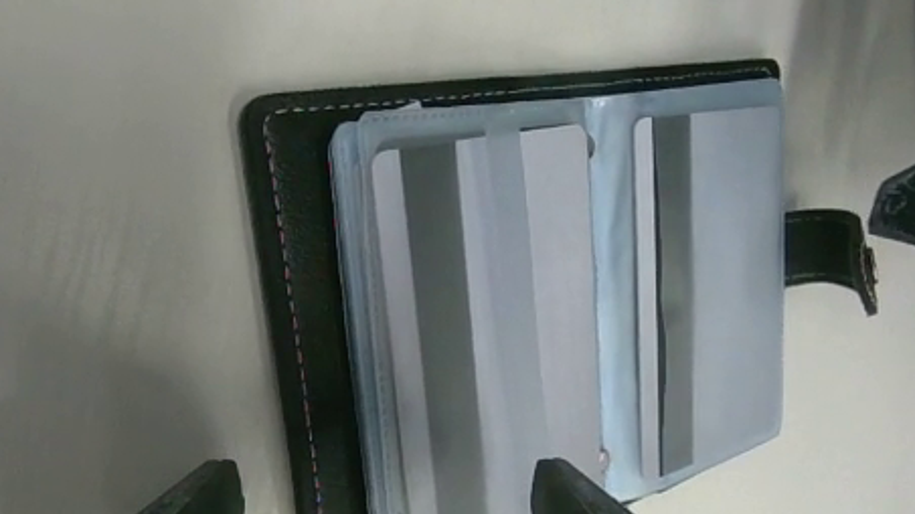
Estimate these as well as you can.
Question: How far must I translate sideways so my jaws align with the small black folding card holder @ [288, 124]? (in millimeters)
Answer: About 15 mm left, I think.

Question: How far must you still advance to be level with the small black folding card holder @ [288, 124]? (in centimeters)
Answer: Around 4.1 cm to go.

